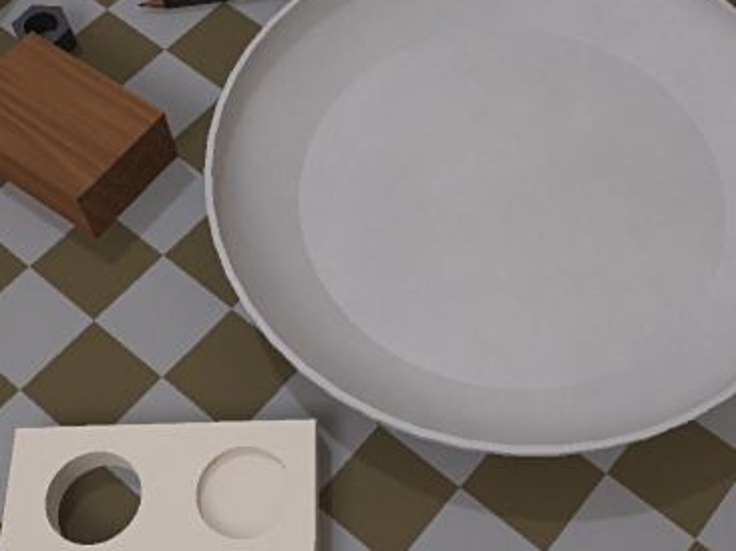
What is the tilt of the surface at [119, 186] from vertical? about 0°
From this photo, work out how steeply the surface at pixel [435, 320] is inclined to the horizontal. about 0°
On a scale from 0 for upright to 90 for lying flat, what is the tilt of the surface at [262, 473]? about 90°
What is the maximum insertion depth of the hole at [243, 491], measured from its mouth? about 5 mm
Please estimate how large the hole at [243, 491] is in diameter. about 37 mm
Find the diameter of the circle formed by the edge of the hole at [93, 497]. about 37 mm
